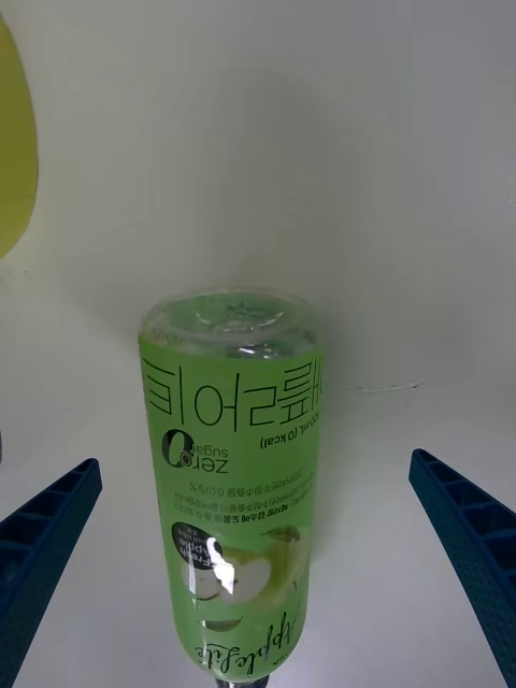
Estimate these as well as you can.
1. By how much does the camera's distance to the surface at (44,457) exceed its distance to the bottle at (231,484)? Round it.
6 inches.
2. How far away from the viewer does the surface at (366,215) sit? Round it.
6 inches.
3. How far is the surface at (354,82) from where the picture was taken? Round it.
5 inches.
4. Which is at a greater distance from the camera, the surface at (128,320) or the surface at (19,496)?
The surface at (19,496).
